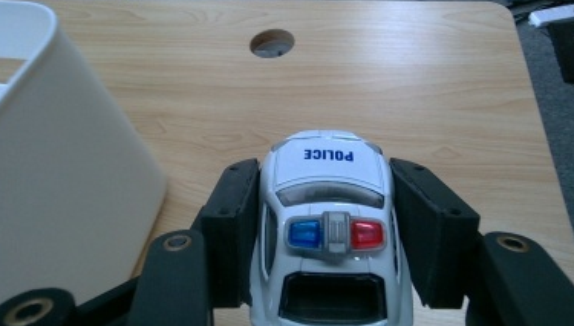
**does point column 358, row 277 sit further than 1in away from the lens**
yes

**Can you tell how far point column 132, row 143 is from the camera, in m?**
About 0.22m from the camera.

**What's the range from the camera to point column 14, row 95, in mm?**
133mm or so.

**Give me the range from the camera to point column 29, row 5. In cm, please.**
The camera is 17cm from point column 29, row 5.

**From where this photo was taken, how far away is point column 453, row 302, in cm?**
Approximately 8cm.

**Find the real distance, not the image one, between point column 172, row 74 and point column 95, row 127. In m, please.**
About 0.19m, straight-line.

